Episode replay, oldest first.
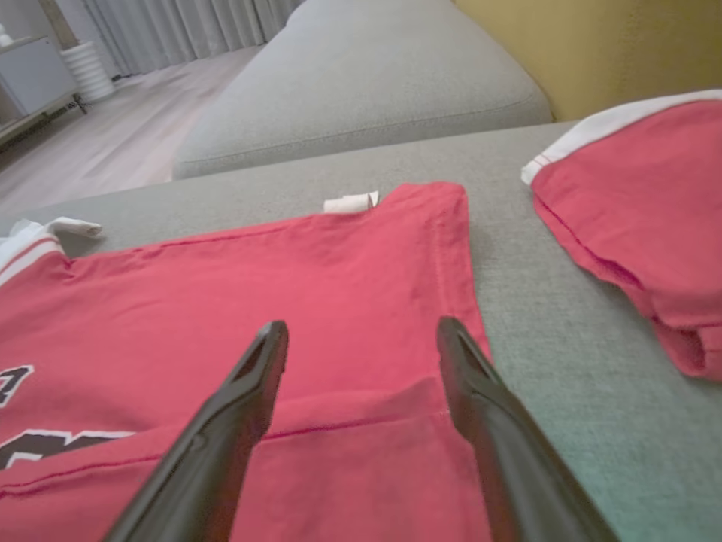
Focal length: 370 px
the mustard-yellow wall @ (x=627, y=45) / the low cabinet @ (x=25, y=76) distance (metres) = 2.96
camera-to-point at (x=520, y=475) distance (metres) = 0.06
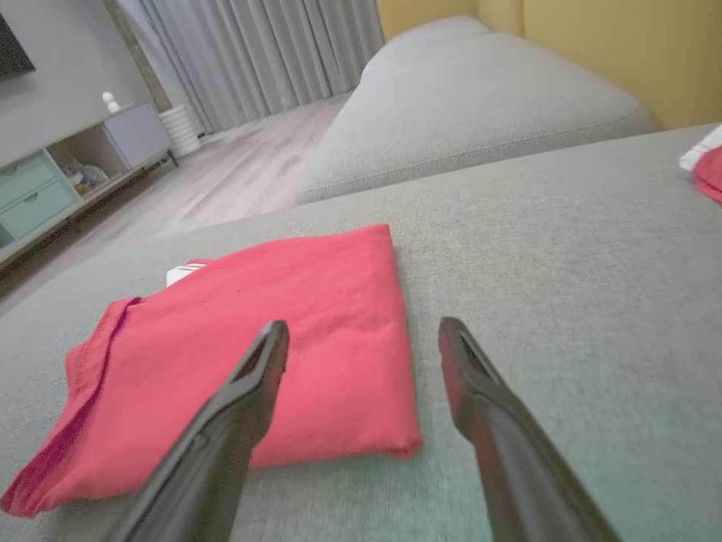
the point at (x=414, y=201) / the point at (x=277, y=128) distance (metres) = 2.93
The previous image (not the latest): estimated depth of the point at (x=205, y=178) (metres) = 0.35
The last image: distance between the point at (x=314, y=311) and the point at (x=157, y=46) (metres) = 4.18
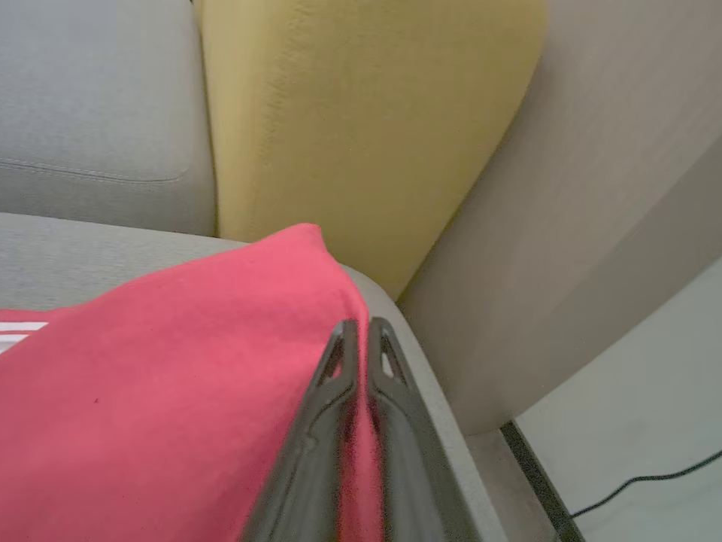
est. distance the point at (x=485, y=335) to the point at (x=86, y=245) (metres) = 0.47
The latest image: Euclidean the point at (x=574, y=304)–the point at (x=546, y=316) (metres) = 0.03
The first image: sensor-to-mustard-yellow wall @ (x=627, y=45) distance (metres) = 0.40
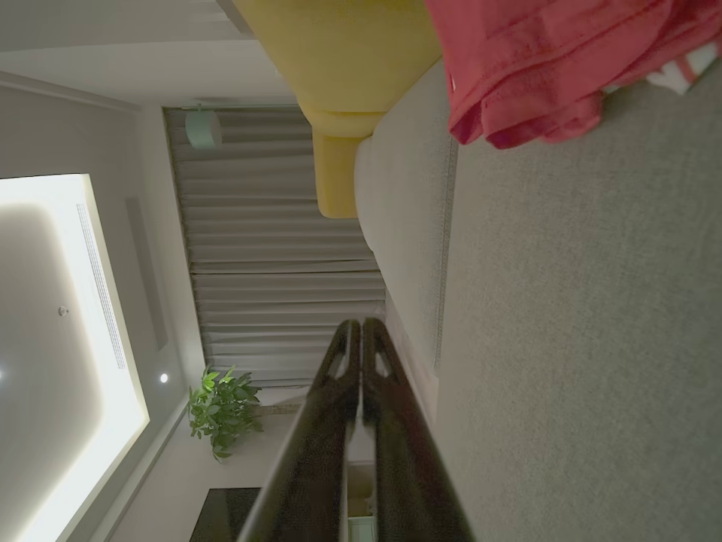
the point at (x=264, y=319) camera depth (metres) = 3.97
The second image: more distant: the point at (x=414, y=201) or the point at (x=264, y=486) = point at (x=414, y=201)
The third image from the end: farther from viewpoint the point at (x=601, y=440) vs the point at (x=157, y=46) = point at (x=157, y=46)
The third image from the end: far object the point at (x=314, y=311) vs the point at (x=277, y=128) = point at (x=277, y=128)
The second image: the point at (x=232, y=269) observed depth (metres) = 0.25
